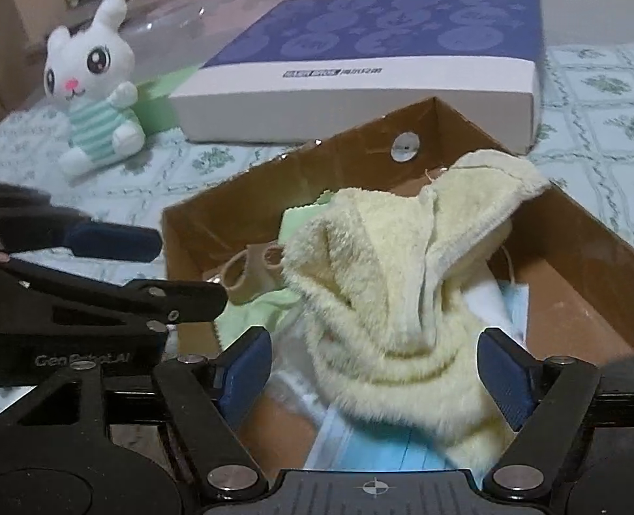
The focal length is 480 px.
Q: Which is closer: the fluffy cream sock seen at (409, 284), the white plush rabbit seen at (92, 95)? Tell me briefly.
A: The fluffy cream sock, by the look of it.
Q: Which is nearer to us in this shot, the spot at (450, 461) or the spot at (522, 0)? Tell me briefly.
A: The spot at (450, 461) is nearer the lens.
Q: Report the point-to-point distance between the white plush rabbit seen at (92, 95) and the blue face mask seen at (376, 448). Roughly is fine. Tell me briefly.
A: Straight line: 45 centimetres.
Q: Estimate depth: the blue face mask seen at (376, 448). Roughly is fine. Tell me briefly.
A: It's 21 centimetres away.
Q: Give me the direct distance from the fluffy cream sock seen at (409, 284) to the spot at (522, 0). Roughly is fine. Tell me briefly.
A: Best guess: 43 centimetres.
